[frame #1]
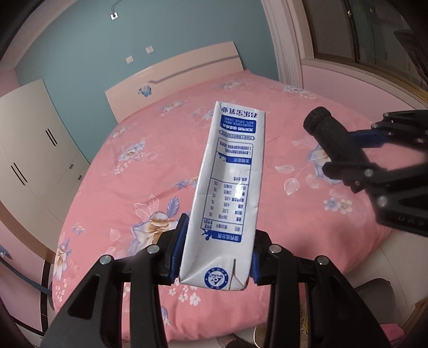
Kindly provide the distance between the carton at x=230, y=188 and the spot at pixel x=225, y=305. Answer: 29.3 cm
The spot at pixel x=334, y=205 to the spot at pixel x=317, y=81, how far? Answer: 179.2 cm
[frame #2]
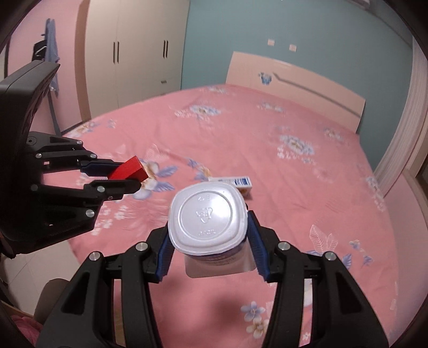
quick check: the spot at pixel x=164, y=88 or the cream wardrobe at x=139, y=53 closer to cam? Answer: the cream wardrobe at x=139, y=53
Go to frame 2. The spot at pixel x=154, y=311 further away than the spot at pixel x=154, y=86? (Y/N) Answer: N
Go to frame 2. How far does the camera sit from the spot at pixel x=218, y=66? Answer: 195.8 cm
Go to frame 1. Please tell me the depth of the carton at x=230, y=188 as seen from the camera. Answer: 9.0 cm
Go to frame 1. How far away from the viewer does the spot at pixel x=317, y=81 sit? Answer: 136.6 cm
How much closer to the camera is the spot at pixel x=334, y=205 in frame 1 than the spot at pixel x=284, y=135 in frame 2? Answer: 55.1 cm
